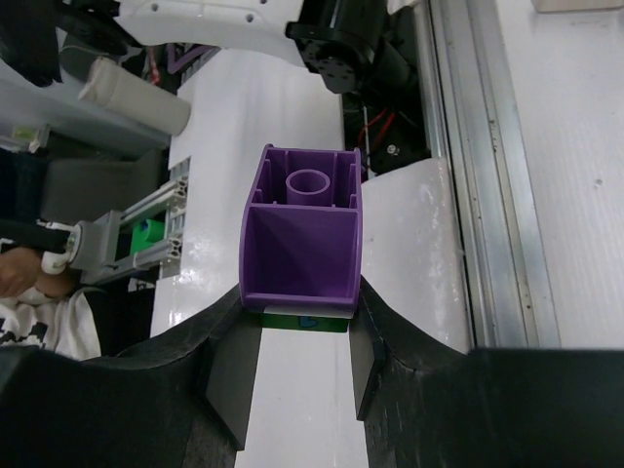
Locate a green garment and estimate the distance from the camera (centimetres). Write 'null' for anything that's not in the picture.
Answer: null
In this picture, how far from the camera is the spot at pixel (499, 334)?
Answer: Approx. 31.6 cm
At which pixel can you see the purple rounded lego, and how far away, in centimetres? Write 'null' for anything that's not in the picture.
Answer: (302, 234), 10.8 cm
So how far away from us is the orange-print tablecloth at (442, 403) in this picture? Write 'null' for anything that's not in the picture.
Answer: null
